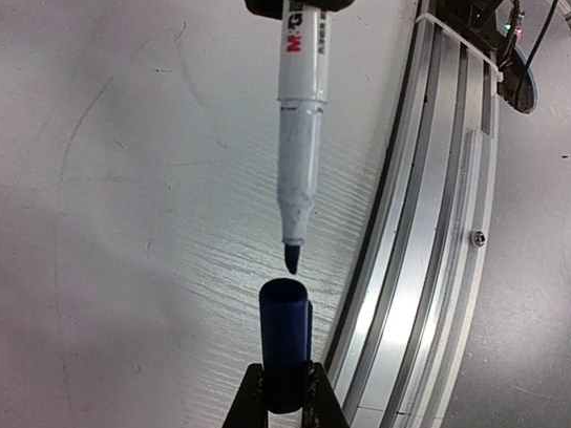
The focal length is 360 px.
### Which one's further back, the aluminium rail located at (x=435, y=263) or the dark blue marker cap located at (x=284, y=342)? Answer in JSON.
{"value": "aluminium rail"}

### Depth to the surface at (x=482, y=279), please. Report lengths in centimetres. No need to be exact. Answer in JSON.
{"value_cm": 22}

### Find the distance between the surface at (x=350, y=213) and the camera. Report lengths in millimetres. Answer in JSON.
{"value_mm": 205}

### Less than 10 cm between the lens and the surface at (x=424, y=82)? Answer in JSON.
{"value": false}

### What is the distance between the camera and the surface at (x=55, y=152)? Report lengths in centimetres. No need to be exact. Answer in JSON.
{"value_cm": 15}

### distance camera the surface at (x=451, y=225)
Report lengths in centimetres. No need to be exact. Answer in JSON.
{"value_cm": 22}

